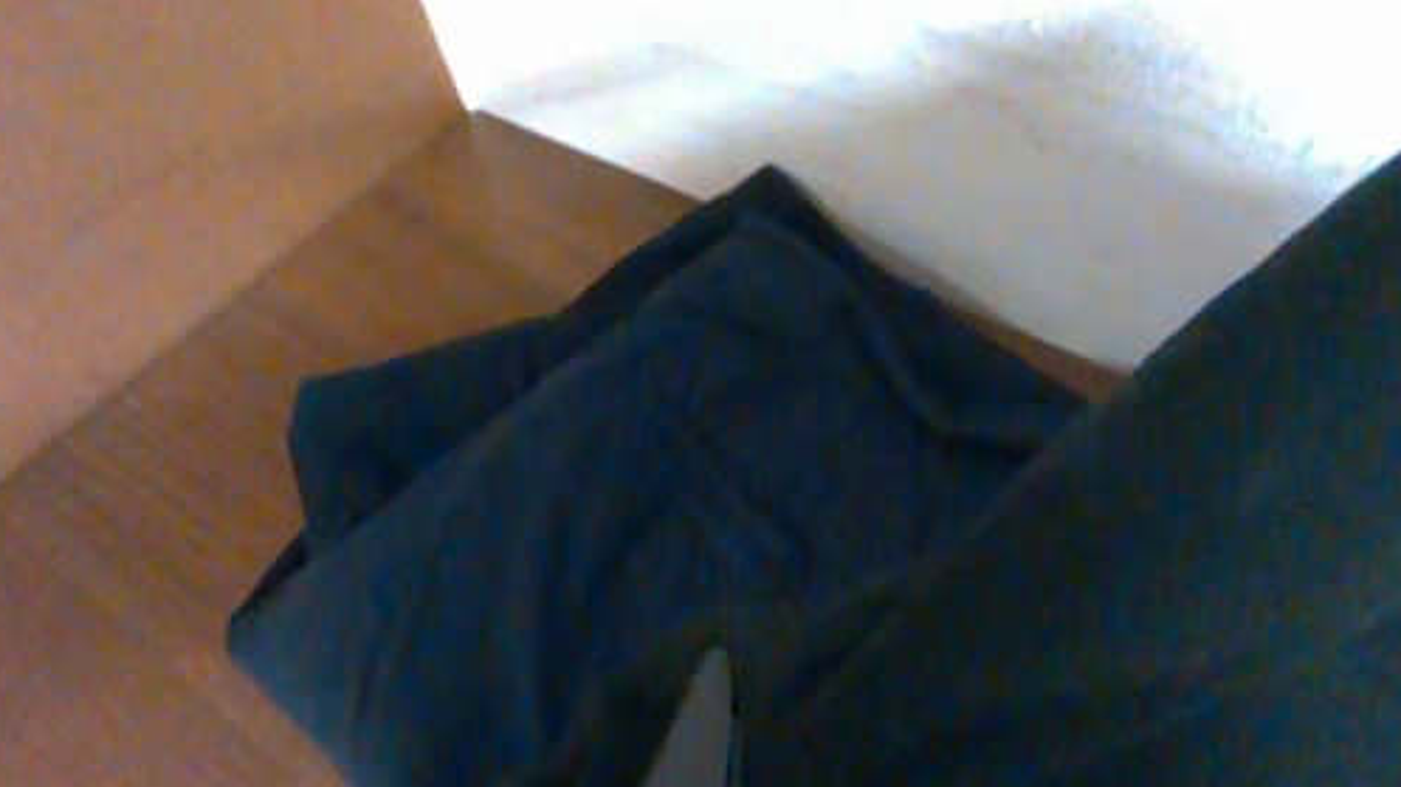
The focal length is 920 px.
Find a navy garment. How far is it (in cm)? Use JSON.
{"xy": [711, 441], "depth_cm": 34.3}
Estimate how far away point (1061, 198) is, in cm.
34.2
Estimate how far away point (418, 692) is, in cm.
29.9
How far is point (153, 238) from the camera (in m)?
0.41
